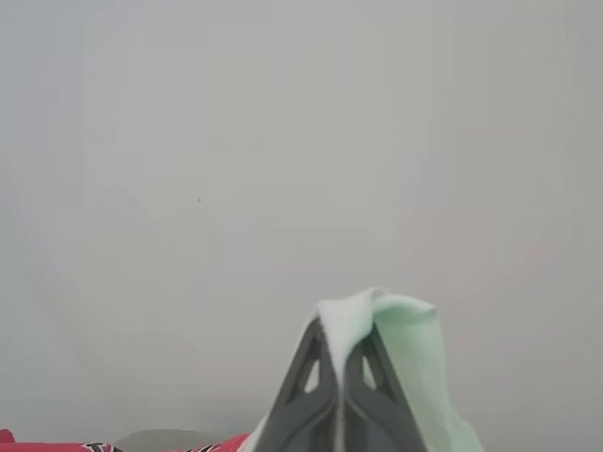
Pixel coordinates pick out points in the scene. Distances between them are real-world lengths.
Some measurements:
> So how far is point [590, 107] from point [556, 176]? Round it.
6 centimetres
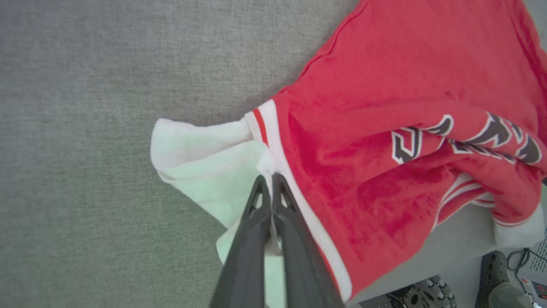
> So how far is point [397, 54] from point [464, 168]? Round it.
10 centimetres
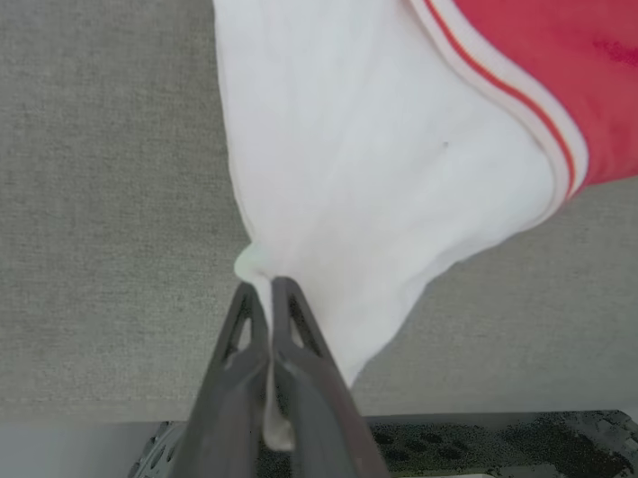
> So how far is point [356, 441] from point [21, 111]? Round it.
16 centimetres
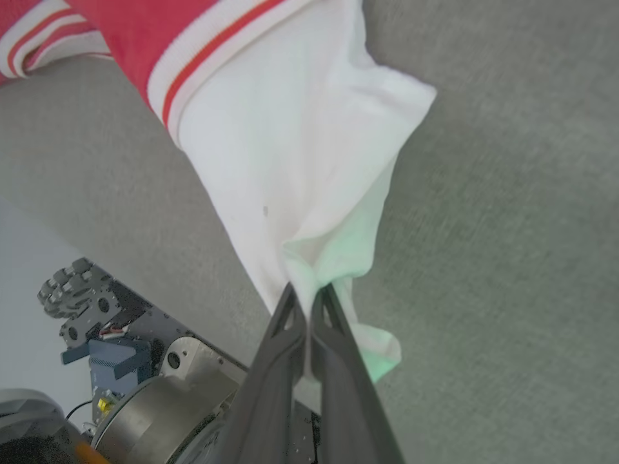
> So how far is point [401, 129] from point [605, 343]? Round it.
11 centimetres
